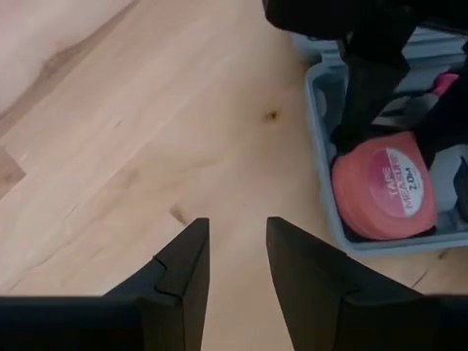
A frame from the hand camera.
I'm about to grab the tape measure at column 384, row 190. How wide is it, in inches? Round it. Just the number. 2
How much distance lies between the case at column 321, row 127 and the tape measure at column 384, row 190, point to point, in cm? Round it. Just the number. 6
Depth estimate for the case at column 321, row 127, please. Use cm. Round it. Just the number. 21
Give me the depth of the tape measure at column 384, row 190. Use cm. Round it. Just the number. 18
